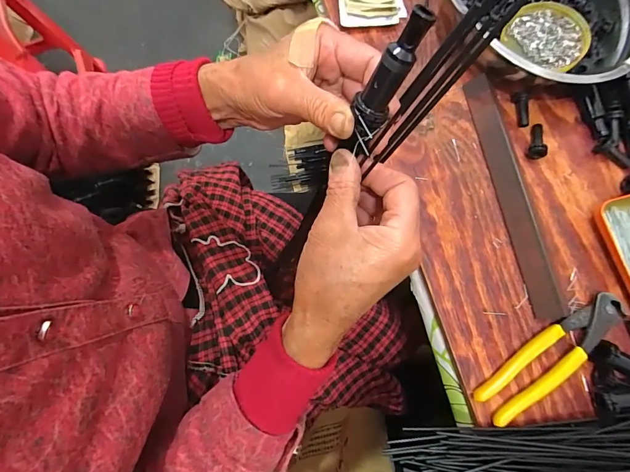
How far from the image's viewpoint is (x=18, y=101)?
275mm

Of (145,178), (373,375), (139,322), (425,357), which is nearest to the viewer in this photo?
(139,322)

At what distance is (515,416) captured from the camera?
0.323m

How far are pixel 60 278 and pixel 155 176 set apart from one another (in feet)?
3.571

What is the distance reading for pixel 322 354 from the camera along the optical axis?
231mm

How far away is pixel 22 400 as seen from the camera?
0.174 meters

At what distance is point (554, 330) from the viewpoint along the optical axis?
0.342 metres

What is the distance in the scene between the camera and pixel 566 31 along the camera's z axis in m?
0.384

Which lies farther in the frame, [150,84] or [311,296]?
[150,84]

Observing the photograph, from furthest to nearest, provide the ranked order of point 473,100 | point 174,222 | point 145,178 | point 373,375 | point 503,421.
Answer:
point 145,178 > point 373,375 > point 174,222 > point 473,100 > point 503,421

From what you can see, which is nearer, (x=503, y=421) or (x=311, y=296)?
(x=311, y=296)

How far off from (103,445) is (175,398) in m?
0.194

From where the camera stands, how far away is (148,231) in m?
0.449

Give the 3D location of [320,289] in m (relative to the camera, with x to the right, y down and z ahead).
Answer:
(0.004, 0.033, 0.219)

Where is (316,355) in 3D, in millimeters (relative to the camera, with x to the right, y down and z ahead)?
(1, 77, 229)

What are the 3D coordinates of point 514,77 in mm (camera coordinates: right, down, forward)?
(219, -174, 390)

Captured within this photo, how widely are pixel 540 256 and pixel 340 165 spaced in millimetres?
245

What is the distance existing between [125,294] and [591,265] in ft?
1.447

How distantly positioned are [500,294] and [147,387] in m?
0.326

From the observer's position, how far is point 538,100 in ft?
1.341

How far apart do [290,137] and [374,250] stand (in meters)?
1.066

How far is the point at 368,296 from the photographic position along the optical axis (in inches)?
8.70

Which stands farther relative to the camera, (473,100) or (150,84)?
(473,100)
